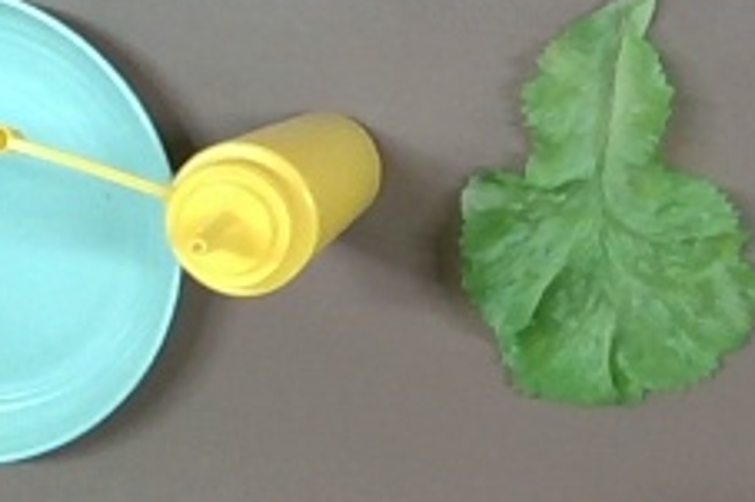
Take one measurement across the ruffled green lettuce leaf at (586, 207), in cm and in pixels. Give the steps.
Physical size ≈ 14.1 cm
Opposite edges: (535, 68), (654, 389)
Apparent size = √((654 - 535)² + (389 - 68)²) = 342 px
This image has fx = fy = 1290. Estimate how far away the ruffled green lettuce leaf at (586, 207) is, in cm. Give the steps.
Distance from the camera = focal length · physical size / apparent size = 1290 · 14.1 / 342 = 53.2 cm
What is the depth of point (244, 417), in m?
0.555
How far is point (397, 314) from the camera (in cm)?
54.2
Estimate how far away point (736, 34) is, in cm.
51.2
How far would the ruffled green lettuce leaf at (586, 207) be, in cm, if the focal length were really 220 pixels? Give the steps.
Distance from the camera = focal length · physical size / apparent size = 220 · 14.1 / 342 = 9.1 cm
